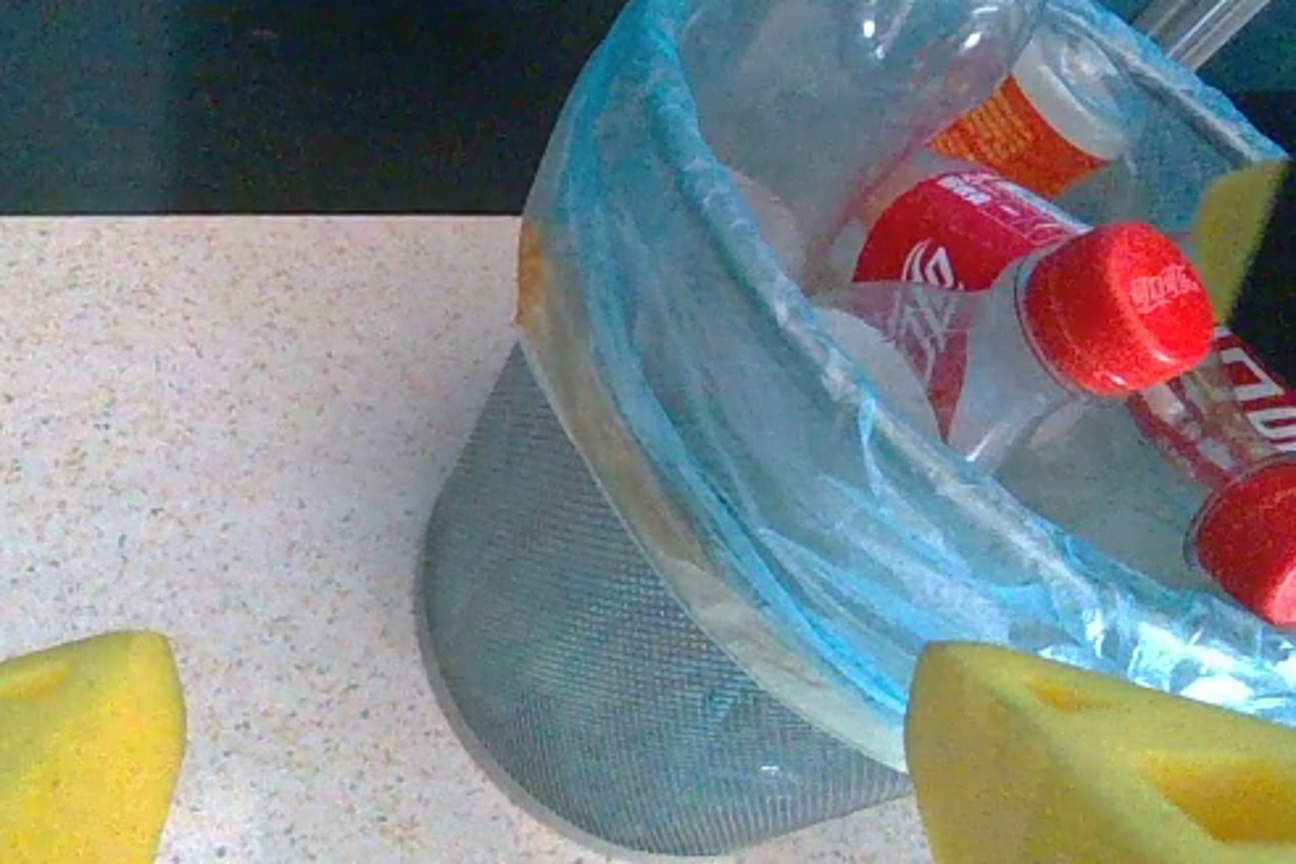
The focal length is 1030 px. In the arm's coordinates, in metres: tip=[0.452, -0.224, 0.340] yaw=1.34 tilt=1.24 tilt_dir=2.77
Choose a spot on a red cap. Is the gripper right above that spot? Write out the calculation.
Red cap: pixel (1115, 304)
Going straight down, the gripper lands: below the image
Offset right in the image ~ 0.109 m
Offset up in the image ~ 0.088 m
Image right, in the arm's axes = (cos(yaw), sin(yaw)) = (cos(1.34), sin(1.34)) = (0.229, 0.973)
Image up, in the arm's axes = (-sin(yaw), cos(yaw)) = (-0.973, 0.229)
Move = offset right * image right + offset up * image up = 0.109 * (0.229, 0.973) + 0.088 * (-0.973, 0.229) = (-0.061, 0.126) m
Goal = tip + move = (0.452, -0.224) + (-0.061, 0.126) = (0.391, -0.098) m
Length of the move = sqrt((-0.061)**2 + 0.126**2) = 0.140 m
Lined up (within 0.02 m)? 0.140 >= 0.02, so no
